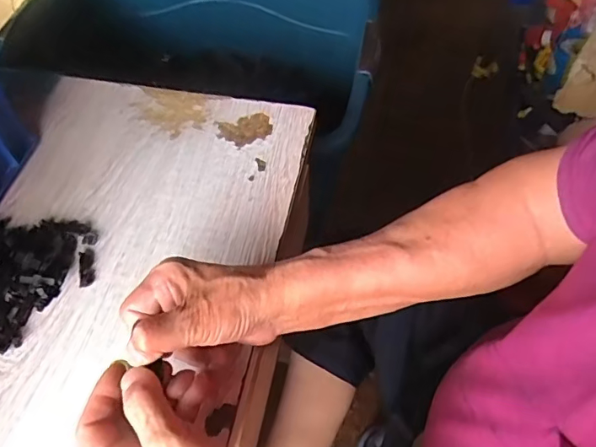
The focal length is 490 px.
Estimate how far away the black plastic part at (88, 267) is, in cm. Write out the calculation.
Edges: (86, 247), (87, 286)
Physical size ≈ 3.5 cm
Apparent size = √((87 − 86)² + (286 − 247)²) = 39 px
Distance from the camera = focal length × physical size ÷ apparent size = 490 × 3.5 ÷ 39 = 44.0 cm
